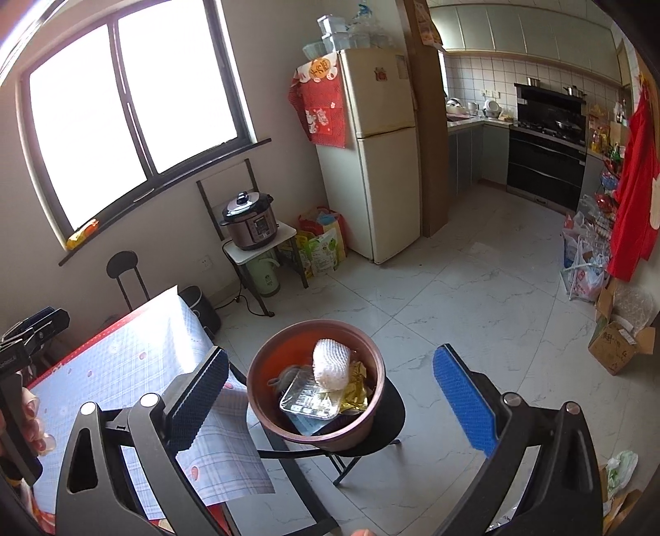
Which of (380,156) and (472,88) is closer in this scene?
(380,156)

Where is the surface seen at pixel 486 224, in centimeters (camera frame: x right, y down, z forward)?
(134.8, -42.4, 183.5)

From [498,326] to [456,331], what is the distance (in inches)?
10.04

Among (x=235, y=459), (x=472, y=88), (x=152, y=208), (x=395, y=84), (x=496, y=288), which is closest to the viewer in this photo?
(x=235, y=459)

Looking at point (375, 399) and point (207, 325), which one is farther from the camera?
point (207, 325)

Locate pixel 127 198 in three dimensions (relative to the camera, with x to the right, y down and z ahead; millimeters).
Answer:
(-1210, -459, 1123)

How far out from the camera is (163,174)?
4.013ft

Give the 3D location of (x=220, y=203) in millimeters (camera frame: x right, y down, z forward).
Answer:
(-675, -443, 1445)

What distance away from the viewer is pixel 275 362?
0.504 meters

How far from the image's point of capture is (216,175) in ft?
4.410

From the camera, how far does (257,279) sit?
1.554 m

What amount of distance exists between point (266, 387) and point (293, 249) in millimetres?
1103

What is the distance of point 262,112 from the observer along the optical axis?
1329 mm

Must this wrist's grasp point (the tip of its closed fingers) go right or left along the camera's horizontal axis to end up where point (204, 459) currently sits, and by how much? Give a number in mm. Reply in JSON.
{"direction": "left", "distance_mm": 182}

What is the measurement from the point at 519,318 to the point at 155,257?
7.131 ft

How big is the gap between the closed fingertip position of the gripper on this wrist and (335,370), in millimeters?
326

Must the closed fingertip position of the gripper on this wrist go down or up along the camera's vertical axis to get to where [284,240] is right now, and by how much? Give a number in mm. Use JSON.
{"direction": "up", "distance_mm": 226}

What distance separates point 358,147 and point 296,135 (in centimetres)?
56.1

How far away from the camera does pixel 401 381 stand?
1.054 m

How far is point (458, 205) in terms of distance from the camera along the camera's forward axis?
2138mm

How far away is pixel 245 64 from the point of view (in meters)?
1.095

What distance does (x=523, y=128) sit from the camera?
1.648m

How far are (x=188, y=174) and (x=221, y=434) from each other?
4.567 feet

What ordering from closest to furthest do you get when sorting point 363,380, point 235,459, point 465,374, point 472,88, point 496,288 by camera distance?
1. point 465,374
2. point 235,459
3. point 363,380
4. point 496,288
5. point 472,88

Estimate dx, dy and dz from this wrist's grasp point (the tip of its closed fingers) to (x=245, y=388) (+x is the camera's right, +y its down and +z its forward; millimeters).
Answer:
(-162, 184, 310)

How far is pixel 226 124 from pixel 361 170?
0.963m

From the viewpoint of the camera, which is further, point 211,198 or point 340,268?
point 340,268
